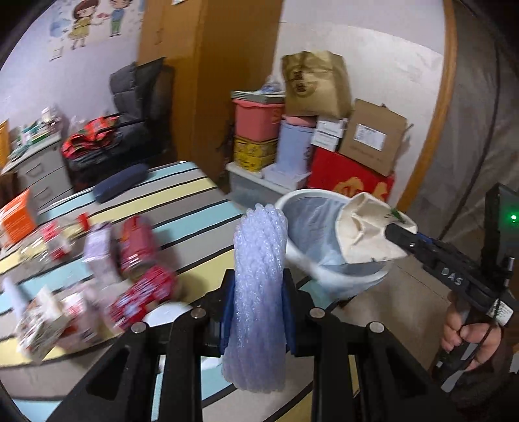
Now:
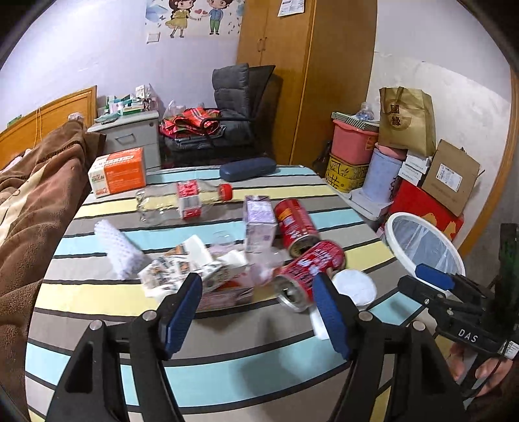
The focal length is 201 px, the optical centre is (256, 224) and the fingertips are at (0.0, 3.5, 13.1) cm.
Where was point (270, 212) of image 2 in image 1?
[106, 241]
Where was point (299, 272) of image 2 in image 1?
[114, 314]
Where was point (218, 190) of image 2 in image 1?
[78, 221]
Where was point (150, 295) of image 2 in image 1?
[18, 350]
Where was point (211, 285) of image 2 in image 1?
[51, 335]
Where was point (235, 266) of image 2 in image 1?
[52, 320]
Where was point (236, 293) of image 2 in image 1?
[79, 337]
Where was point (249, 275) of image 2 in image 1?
[85, 317]
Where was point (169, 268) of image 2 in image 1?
[29, 323]
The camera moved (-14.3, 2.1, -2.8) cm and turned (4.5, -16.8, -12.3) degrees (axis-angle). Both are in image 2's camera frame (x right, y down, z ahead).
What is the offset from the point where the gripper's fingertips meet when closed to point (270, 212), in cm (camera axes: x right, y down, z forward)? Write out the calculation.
Match in image 1: (106, 241)
Lens distortion: too large to triangulate
Depth by eye ≈ 26.3 cm
Right of the camera = (x - centre x) · depth / focal length = (270 - 256) · 26.3 / 201 = 1.8 cm
Down from the camera = (y - centre y) · depth / focal length = (212 - 224) · 26.3 / 201 = -1.6 cm
Offset = (right, down, depth) - fingertips = (1.8, -1.6, 26.3) - (0.0, 3.5, 13.1) = (1.8, -5.1, 13.2) cm
Would the fingertips close on that exact spot? no
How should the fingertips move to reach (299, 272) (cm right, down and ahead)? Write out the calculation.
Match in image 1: (114, 314)
Lens distortion: too large to triangulate
Depth by eye ≈ 19.1 cm
Right of the camera ≈ 4.3 cm
Down from the camera ≈ 4.8 cm
Offset = (right, down, depth) - fingertips = (4.3, 4.8, 19.1) - (0.0, 3.5, 13.1) = (4.3, 1.3, 6.0) cm
Would the fingertips close on that exact spot? no
